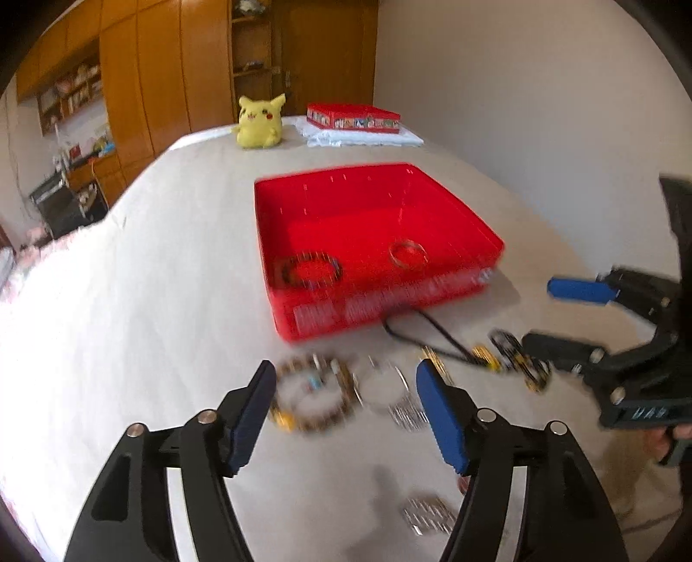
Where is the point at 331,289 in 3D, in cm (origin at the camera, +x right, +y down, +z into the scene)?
(-1.1, -0.3, 20.0)

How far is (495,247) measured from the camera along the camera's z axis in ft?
0.861

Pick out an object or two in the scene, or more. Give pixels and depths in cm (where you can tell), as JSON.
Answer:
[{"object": "white bed cover", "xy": [152, 324], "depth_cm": 24.0}, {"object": "Pikachu plush", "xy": [260, 123], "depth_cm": 55.1}, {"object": "dark beaded bracelet", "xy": [309, 270]}, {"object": "red basket", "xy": [372, 311], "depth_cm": 23.8}, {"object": "red box", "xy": [353, 116], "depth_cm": 64.0}, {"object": "black cord necklace", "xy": [426, 331]}]

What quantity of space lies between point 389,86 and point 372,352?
2534mm

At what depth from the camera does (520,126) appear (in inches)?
32.82

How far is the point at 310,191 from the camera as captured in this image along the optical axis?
1.210 ft

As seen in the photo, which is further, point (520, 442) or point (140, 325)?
point (140, 325)

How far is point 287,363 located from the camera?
0.721 ft

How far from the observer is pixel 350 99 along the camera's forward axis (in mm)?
2178

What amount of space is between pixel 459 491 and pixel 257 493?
153mm

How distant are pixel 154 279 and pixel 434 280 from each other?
34.1 cm

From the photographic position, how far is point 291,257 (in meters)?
0.319

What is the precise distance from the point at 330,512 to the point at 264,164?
0.620m

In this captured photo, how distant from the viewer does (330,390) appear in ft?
0.689

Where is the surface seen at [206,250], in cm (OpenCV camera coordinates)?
(-19.1, -6.0, 32.5)

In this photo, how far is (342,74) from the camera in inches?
76.54

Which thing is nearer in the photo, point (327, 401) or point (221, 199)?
point (327, 401)

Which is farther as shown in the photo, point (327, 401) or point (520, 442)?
point (327, 401)
